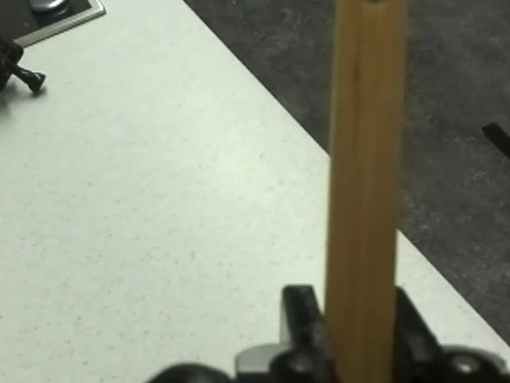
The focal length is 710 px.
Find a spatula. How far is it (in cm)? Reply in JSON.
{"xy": [367, 131], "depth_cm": 14.1}
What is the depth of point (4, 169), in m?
0.545
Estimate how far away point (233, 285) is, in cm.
41.0
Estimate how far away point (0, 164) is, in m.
0.552
